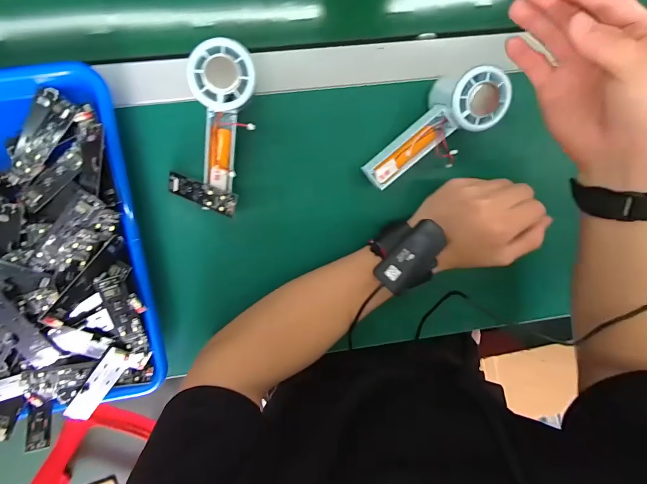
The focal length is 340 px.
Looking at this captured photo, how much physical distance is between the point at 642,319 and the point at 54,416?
58.1 cm

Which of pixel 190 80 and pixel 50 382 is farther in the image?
pixel 50 382

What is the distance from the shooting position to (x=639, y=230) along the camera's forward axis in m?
0.32

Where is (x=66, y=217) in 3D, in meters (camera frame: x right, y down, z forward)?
(-0.225, -0.021, 0.286)

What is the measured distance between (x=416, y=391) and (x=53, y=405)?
358 mm

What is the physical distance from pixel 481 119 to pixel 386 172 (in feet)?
0.33

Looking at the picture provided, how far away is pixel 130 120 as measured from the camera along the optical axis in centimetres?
31.4

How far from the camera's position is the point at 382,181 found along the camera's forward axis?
35.3cm

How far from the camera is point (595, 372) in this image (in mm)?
384

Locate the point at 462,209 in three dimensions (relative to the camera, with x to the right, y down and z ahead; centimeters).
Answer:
(12.8, -3.0, 32.5)

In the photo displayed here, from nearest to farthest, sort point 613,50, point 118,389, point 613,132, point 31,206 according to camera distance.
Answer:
1. point 613,50
2. point 613,132
3. point 31,206
4. point 118,389

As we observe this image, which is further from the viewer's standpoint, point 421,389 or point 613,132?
point 421,389

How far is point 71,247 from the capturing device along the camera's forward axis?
29.2 centimetres

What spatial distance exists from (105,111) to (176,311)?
0.684 feet

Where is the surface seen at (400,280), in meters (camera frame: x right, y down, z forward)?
(0.068, 0.034, 0.313)

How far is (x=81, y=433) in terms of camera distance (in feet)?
2.97

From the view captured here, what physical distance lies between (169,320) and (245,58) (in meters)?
0.27

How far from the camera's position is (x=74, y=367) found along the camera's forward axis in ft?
1.07

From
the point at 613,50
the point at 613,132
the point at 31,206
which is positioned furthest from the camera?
the point at 31,206

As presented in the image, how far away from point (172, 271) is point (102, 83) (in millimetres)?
188

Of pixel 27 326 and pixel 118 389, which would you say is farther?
pixel 118 389

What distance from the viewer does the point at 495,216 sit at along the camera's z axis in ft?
1.03

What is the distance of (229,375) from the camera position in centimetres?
30.2
